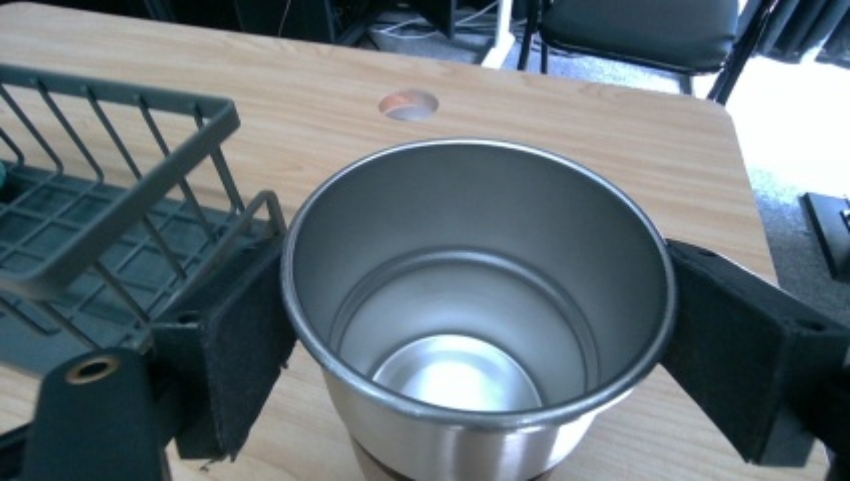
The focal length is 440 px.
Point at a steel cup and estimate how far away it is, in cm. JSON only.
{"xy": [480, 301], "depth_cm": 13.5}
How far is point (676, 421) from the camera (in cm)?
18.0
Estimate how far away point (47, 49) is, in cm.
43.7
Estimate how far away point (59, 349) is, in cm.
18.8
